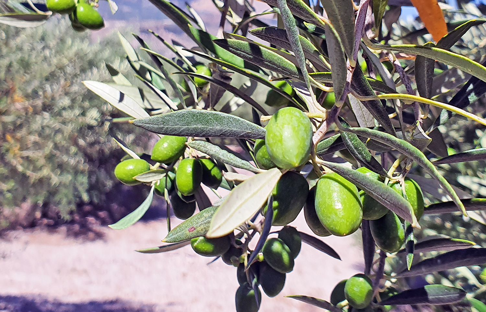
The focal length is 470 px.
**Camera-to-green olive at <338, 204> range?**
18.3 centimeters

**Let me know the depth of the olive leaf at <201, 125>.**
17.8 centimeters

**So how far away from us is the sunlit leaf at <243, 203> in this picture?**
15.7 centimeters

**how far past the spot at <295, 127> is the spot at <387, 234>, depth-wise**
4.6 centimeters

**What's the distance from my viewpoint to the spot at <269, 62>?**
20.1 centimeters

